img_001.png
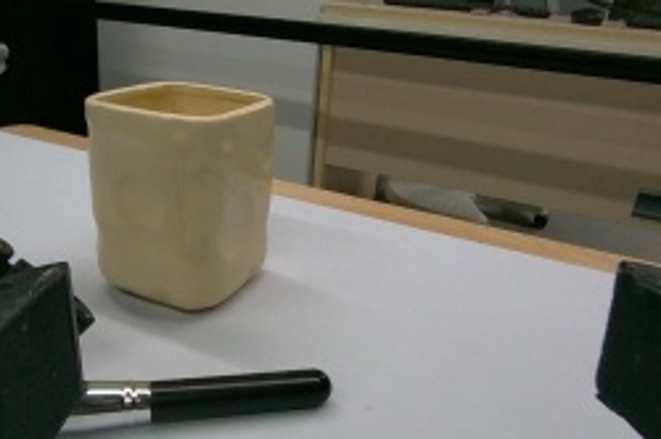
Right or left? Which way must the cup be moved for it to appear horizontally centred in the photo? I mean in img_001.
right

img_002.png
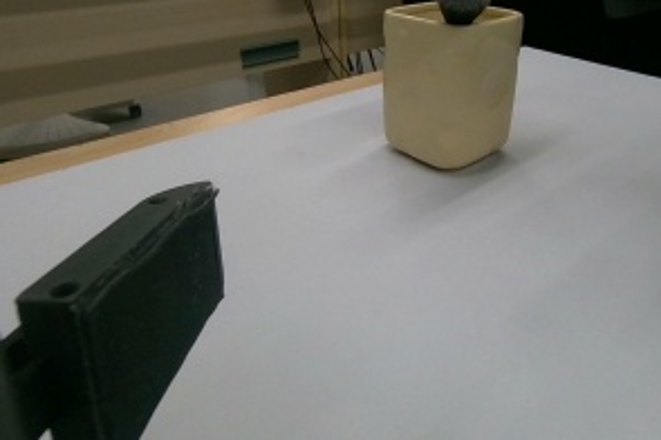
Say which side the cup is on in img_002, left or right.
right

